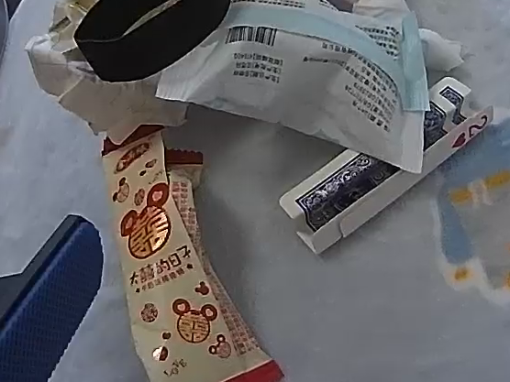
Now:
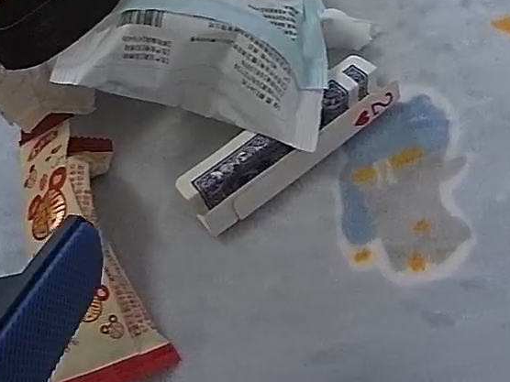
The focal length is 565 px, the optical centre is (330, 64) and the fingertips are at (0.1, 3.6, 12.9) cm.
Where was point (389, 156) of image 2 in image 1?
[483, 178]
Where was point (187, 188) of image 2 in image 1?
[292, 206]
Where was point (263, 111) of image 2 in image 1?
[372, 133]
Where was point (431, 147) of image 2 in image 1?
out of view
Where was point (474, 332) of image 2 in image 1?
out of view
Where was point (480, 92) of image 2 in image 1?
out of view
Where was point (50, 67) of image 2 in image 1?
[155, 81]
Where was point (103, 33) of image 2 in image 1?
[210, 48]
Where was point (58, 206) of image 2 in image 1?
[160, 225]
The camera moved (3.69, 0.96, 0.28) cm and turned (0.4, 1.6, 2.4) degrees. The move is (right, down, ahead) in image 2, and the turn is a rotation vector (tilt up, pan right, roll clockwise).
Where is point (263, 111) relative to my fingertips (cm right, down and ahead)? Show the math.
Same point in image 1: (372, 133)
Lens distortion: small
Without the rotation = (372, 133) rotated by (-0.4, -1.6, -2.4) degrees = (359, 135)
Parallax in x = 359 - 263 = 96 px
Pixels from centre = 359 - 330 = 29 px
Depth = (focal length * move right - pixels from centre * move ahead) / parallax = (565 * 3.69 - 29 * 0.28) / 96 = (2084.85 - 8.12) / 96 = 2076.73 / 96 = 21.6 cm
Right of the camera = (x - centre x) * depth / focal length = (263 - 330) * 21.6 / 565 = -2.6 cm
Down from the camera = (y - centre y) * depth / focal length = (111 - 64) * 21.6 / 565 = 1.8 cm
From the fingertips = (right, down, depth) - fingertips = (-2.6, 1.8, 21.6) - (0.1, 3.6, 12.9) = (-2.7, -1.8, 8.7) cm
If I closed now, would that point be between the fingertips? no
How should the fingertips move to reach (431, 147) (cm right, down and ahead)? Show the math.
Same point in image 1: out of view, so can't triangulate
Depth: about 23.0 cm
Right of the camera: about 4.2 cm
Down from the camera: about 3.5 cm
From the fingertips = (right, down, depth) - fingertips = (4.2, 3.5, 23.0) - (0.1, 3.6, 12.9) = (4.1, -0.1, 10.1) cm
If I closed now, would that point be between the fingertips? no
